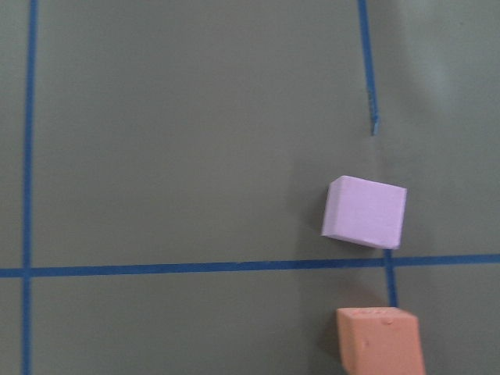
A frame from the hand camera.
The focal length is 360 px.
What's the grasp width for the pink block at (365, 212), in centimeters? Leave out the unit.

7.8

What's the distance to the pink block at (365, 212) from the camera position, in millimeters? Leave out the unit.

349

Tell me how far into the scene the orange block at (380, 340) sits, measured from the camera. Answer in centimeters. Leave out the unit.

32.2

